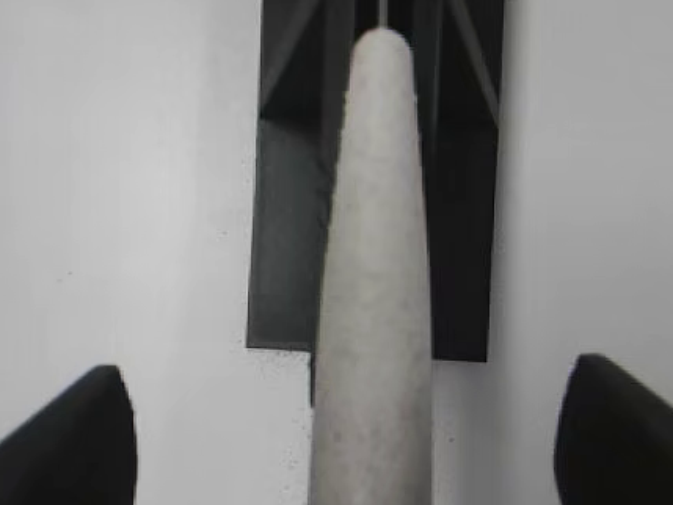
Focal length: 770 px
Measured from the camera, the point at (46, 328) is 258 millimetres away.
From the viewpoint of this photo, the point at (93, 165) is 258 millimetres away.
The depth of the point at (72, 283) is 258 millimetres.
The camera depth at the point at (371, 256) is 115 millimetres.
A straight line from the point at (93, 165) to the point at (72, 283) would be 39 millimetres long.
Looking through the camera, the point at (658, 265) is about 252 millimetres away.
